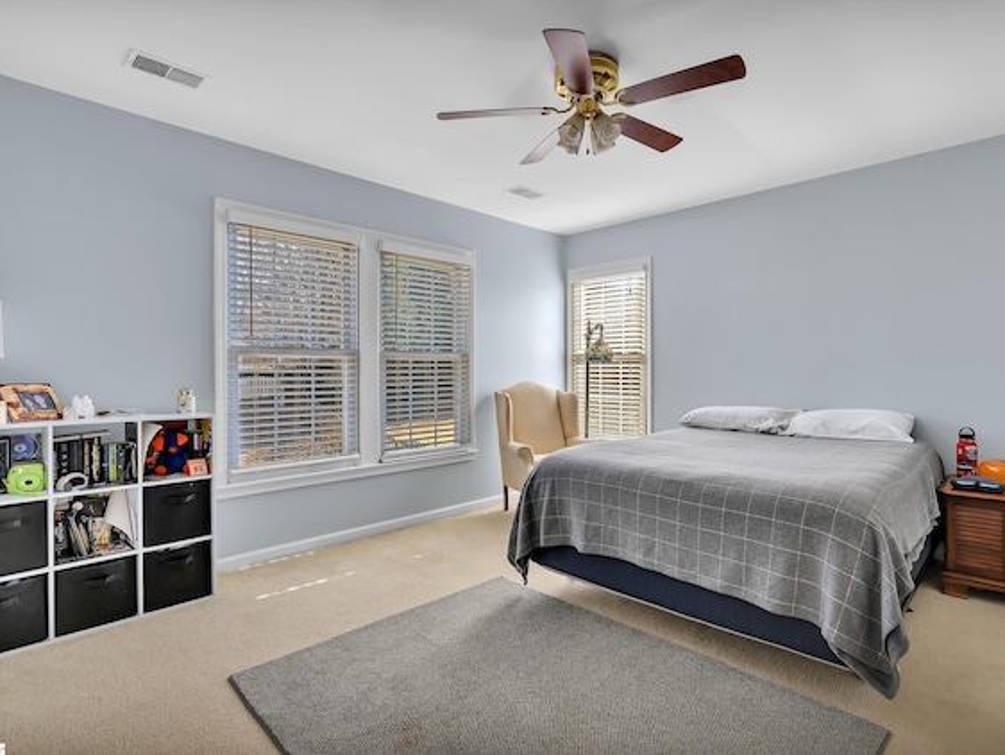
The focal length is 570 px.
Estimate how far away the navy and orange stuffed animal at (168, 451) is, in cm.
302.0
